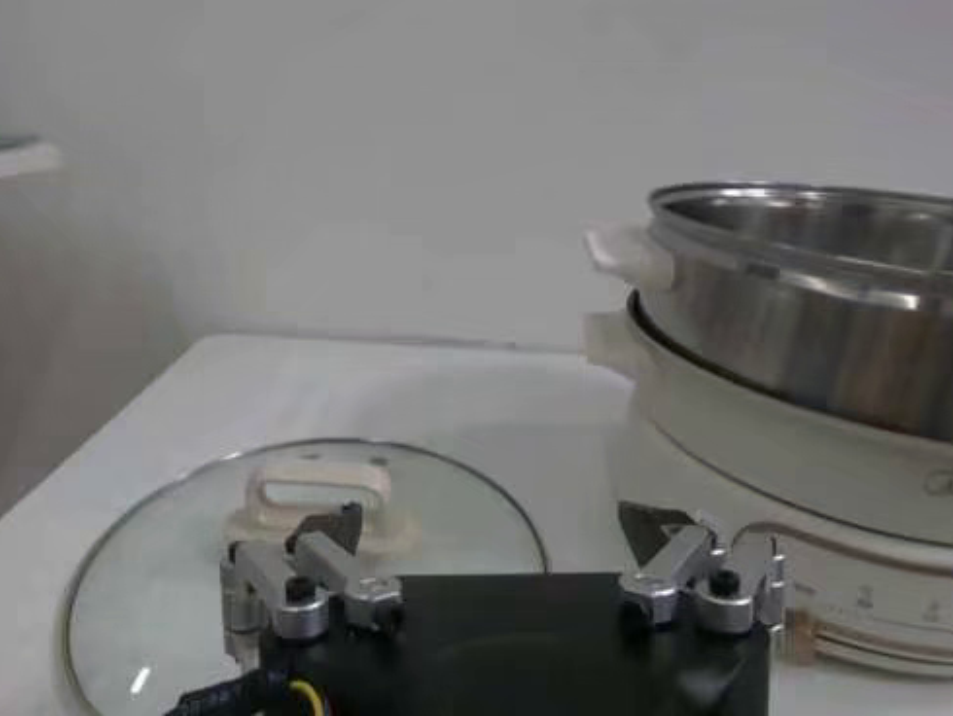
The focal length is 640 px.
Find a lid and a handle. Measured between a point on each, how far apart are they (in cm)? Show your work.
Lid: pixel (446, 526), depth ~ 44.2 cm
Handle: pixel (623, 251), depth ~ 37.3 cm
Difference across the image ~ 20.6 cm
Depth difference = 44.2 - 37.3 = 6.9 cm
Total distance = sqrt(difference across the image**2 + depth difference**2) = sqrt(20.6**2 + 6.9**2) = 21.7 cm
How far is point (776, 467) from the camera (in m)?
0.323
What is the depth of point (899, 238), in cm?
47.7
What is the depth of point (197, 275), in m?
0.732
